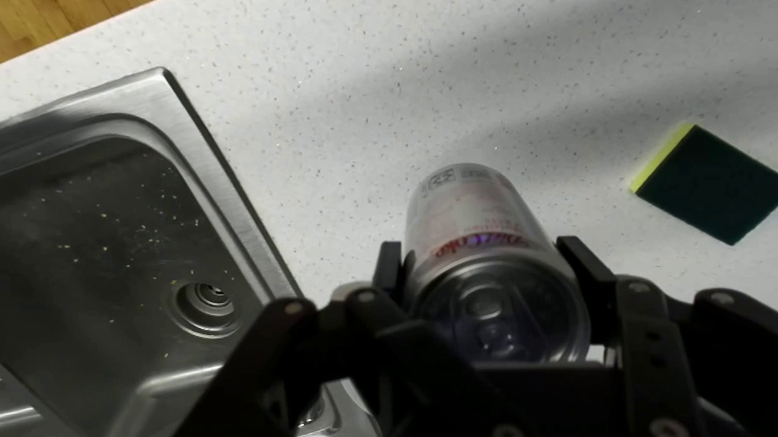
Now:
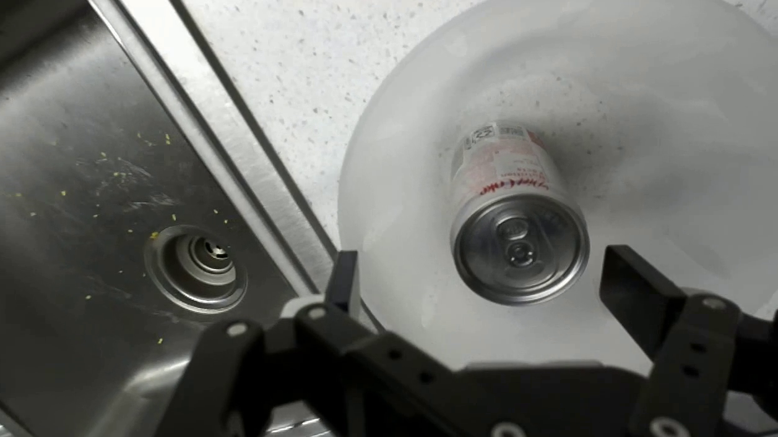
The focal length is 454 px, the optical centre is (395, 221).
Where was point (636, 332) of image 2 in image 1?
on the gripper
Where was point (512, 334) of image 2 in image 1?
hidden
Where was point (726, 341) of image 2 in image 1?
on the gripper
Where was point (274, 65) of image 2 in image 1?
[294, 226]
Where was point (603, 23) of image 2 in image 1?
hidden
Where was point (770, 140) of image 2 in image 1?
hidden
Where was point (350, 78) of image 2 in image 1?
[341, 238]
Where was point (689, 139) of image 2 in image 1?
hidden
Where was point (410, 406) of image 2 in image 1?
on the gripper
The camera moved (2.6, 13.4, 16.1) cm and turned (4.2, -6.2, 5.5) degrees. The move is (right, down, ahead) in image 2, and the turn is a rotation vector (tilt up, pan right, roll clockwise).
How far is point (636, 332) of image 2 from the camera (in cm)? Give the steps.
Match in image 1: it moves with the camera, so can't triangulate
Depth by eye ≈ 13.8 cm
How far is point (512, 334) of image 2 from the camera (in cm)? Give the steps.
Match in image 1: hidden, so can't triangulate
Depth by eye ≈ 33.7 cm
